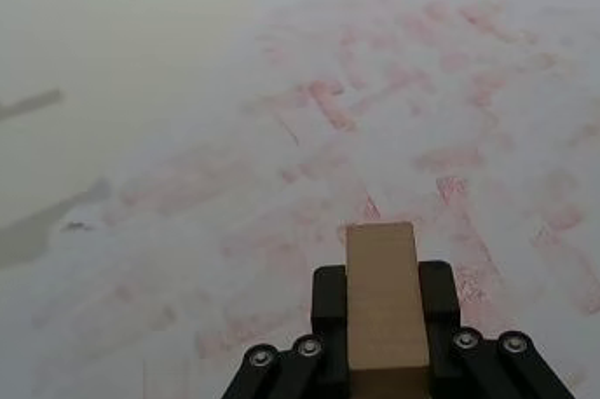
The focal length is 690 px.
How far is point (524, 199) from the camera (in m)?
0.24
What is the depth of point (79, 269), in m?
0.23
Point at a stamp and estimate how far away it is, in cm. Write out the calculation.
Pixel: (384, 323)
Endpoints: (345, 326), (425, 323)
Size in pixels = sqrt((425 - 345)^2 + (326 - 323)^2) = 80 px
True size ≈ 1.7 cm
Depth = focal length * true size / size in pixels = 690 * 1.7 / 80 = 14.7 cm
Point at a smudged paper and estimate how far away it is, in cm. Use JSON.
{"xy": [384, 110], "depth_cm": 28.9}
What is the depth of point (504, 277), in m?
0.22
